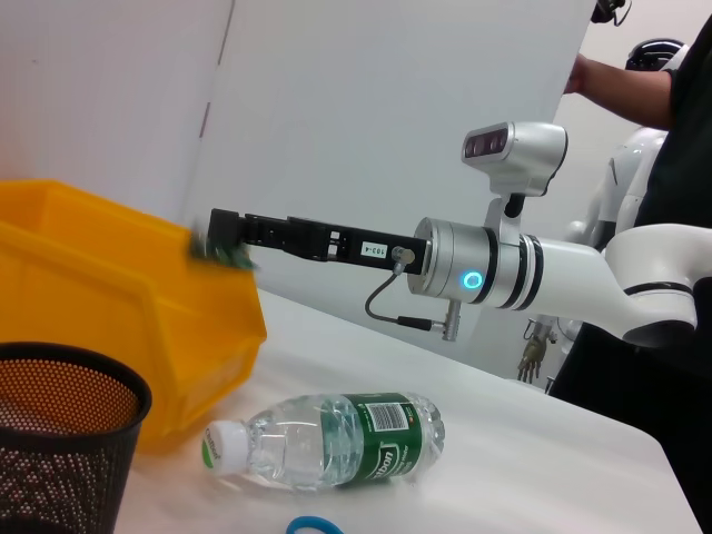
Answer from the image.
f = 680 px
would the bottle located at column 334, row 439 be more than 4 centimetres across
yes
Measure how far the bin located at column 124, row 312 and the bottle located at column 334, row 439 are from each other. Answer in a sentence.
Between the bin located at column 124, row 312 and the bottle located at column 334, row 439, the distance is 15.5 centimetres.
